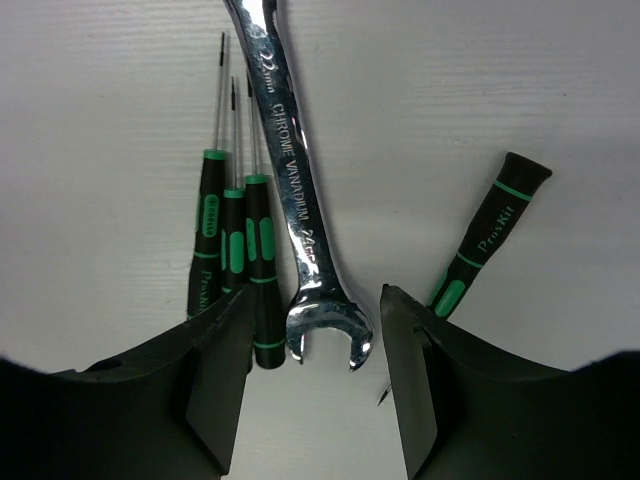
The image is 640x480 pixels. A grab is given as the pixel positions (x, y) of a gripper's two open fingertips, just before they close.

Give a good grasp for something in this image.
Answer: [[441, 218], [516, 254]]

